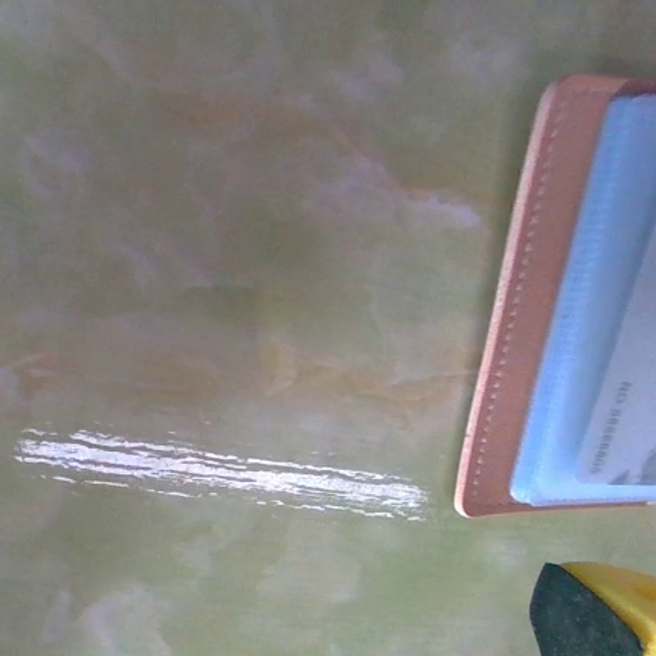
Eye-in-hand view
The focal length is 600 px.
### Up-down offset from the TCP line to the holder located at (501, 336), per the wrist camera in cm? No need to be exact.
up by 1 centimetre

### Determine the axial distance between the fingertips and the holder located at (501, 336). In cm, please. No need to be exact.
6 centimetres

### How big is the sideways gap from the hand to the holder located at (501, 336), and which way in cm? No need to be exact.
right by 6 centimetres

